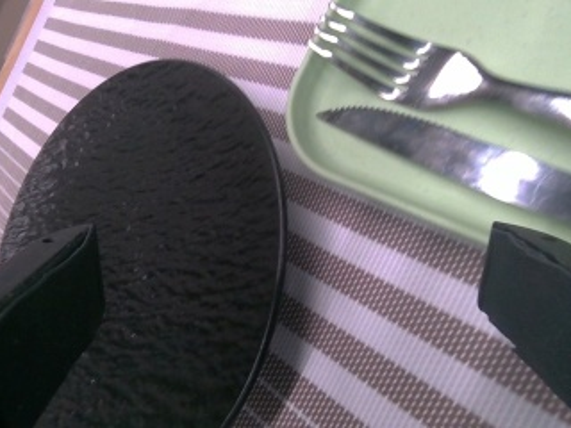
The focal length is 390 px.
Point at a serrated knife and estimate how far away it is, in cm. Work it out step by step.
Position in the image: (495, 170)
Edges: (469, 185), (484, 143)
Size in the image = sqrt((484 - 469)**2 + (185 - 143)**2) = 45 px
Physical size ~ 1.5 cm
Depth = focal length * physical size / size in the image = 390 * 1.5 / 45 = 13.0 cm
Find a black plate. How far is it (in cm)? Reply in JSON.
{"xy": [156, 166], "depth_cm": 20.2}
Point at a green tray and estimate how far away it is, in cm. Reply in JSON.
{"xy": [545, 41], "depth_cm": 12.3}
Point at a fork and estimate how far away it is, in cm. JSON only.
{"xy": [422, 75], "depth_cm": 14.2}
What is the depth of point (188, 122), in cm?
18.8
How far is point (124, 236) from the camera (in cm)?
20.6
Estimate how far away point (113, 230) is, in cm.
21.1
